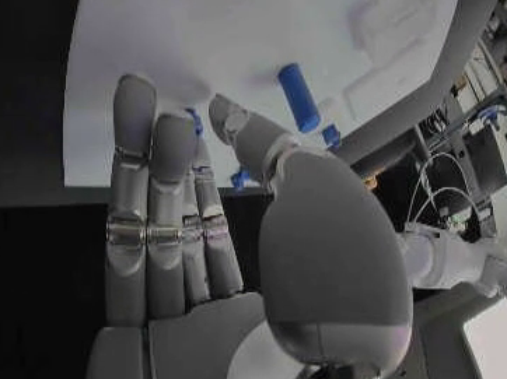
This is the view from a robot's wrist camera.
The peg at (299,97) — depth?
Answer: 11.2 cm
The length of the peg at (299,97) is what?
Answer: 4.2 cm
